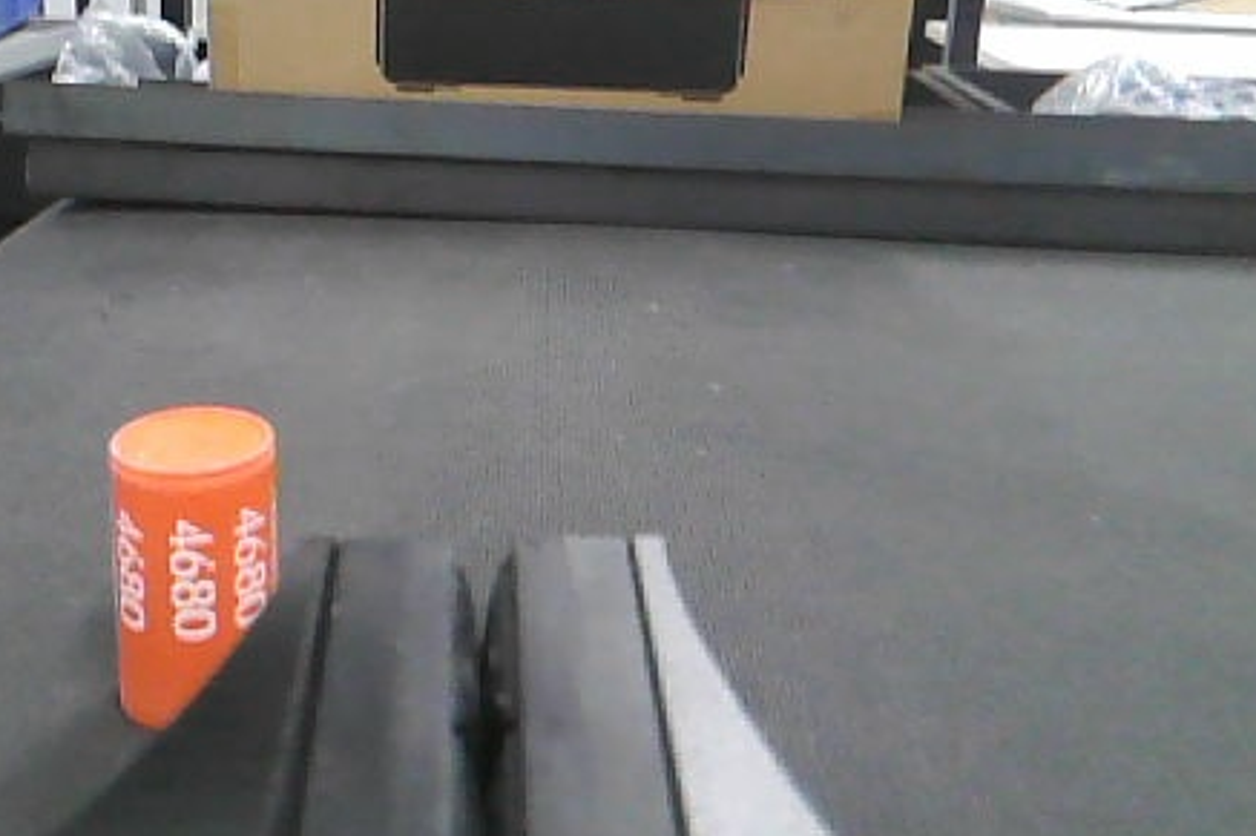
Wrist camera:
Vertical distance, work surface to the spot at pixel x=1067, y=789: 0.000 m
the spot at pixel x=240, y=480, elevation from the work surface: 0.075 m
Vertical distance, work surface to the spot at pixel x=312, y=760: 0.192 m
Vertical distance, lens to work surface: 0.244 m
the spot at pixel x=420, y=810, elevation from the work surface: 0.193 m
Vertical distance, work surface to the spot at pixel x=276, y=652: 0.192 m
